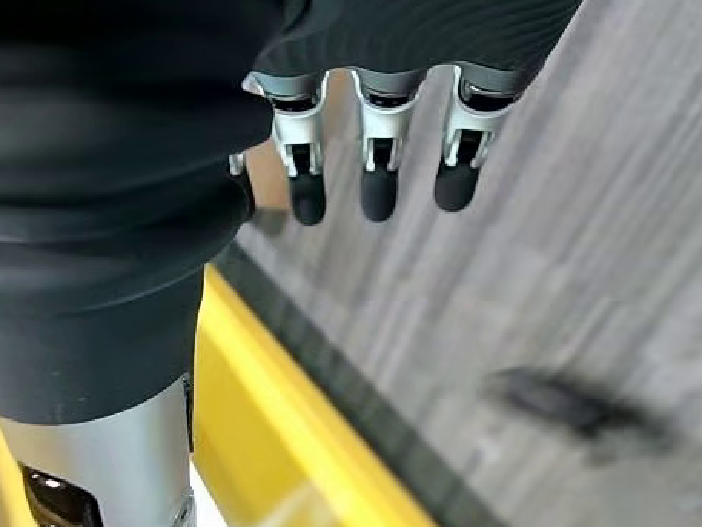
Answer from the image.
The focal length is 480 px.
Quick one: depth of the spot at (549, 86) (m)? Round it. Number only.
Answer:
0.60
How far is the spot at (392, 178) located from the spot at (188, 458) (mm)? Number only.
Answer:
127
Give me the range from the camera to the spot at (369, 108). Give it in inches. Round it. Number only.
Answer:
6
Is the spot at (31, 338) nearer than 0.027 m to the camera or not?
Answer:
No.
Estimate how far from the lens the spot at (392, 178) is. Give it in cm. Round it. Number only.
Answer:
18
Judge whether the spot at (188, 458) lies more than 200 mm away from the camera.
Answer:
No.
